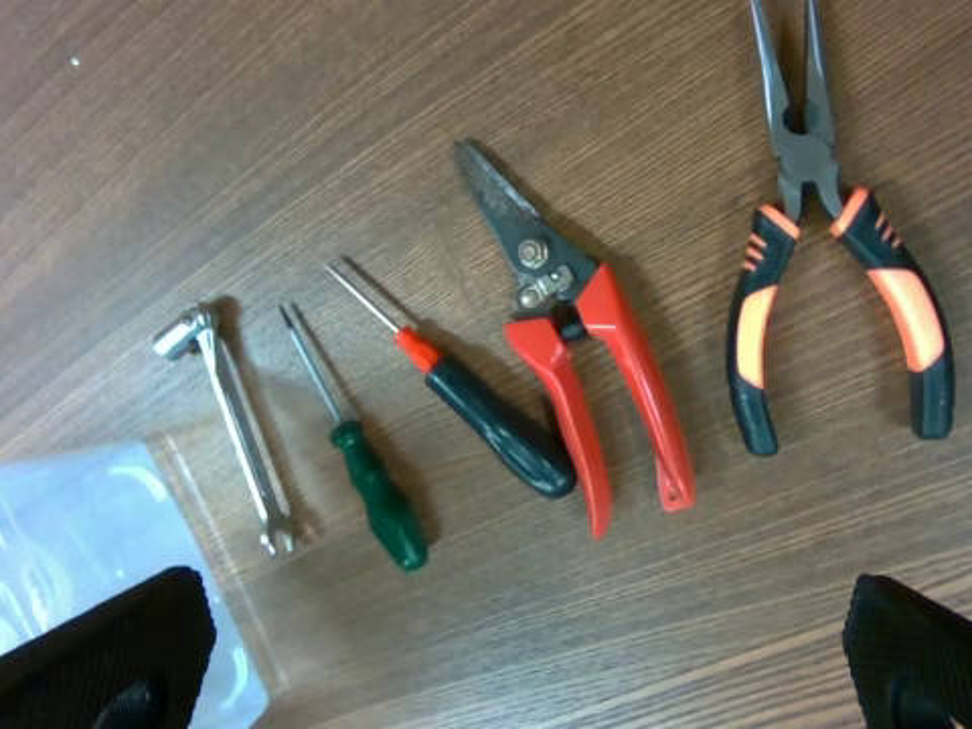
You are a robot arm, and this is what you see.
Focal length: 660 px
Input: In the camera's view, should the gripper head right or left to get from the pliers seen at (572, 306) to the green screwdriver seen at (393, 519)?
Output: Left.
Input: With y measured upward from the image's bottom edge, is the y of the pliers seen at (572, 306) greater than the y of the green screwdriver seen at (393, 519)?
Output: Yes.
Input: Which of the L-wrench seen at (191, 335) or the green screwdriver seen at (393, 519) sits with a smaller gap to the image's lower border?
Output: The green screwdriver.
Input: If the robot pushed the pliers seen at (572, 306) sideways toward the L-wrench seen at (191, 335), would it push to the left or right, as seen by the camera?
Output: Left.
